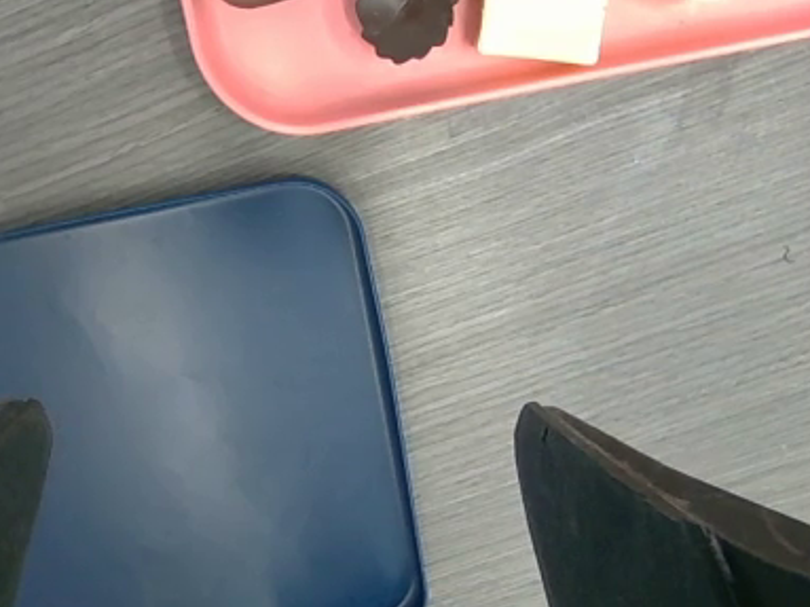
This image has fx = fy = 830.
Query: Laying a cloth over one half of the frame, left or right, which half leaves the blue lid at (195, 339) covered?
Result: left
Query: Would cropping away the right half of this picture keep the blue lid in view?
Result: yes
